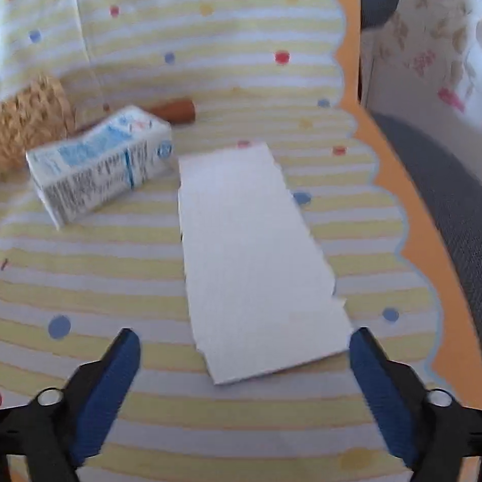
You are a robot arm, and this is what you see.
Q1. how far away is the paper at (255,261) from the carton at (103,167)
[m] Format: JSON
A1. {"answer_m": 0.122}

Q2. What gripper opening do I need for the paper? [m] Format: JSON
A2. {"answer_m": 0.079}

